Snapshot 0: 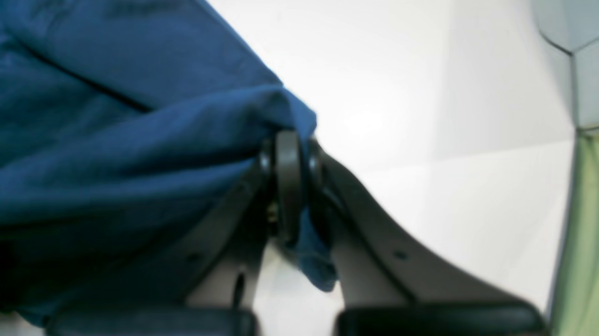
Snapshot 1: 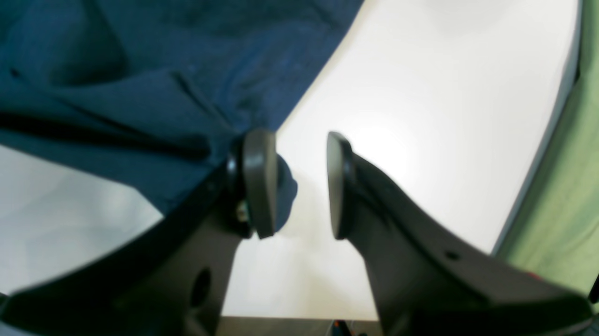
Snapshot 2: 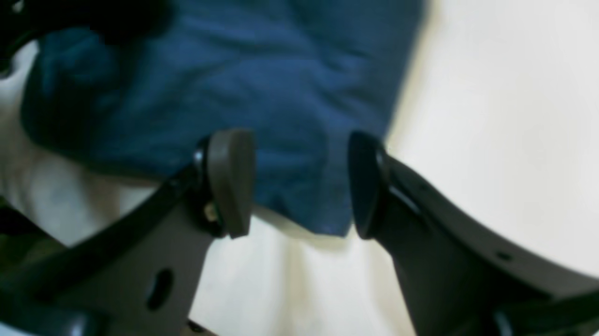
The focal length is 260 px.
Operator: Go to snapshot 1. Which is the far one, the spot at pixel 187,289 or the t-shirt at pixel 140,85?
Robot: The t-shirt at pixel 140,85
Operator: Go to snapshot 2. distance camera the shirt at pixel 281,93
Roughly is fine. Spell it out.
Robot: Eighteen centimetres
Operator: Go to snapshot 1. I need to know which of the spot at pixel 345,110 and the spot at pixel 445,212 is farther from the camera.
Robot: The spot at pixel 445,212
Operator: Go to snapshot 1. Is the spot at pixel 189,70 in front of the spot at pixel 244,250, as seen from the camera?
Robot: Yes
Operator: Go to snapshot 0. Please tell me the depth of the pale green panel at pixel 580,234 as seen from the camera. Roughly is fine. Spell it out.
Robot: Twenty-seven centimetres
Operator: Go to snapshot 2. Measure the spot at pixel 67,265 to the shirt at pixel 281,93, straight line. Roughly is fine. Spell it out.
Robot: Fifteen centimetres
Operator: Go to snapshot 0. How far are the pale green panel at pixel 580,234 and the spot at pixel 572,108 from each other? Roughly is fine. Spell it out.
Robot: Fourteen centimetres
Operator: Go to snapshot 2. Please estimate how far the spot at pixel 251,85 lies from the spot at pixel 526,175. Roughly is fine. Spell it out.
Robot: Nineteen centimetres
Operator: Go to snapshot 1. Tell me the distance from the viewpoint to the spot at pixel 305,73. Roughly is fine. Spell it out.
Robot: Fifteen centimetres
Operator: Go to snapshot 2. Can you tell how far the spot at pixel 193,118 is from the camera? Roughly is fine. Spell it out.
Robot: Eighteen centimetres
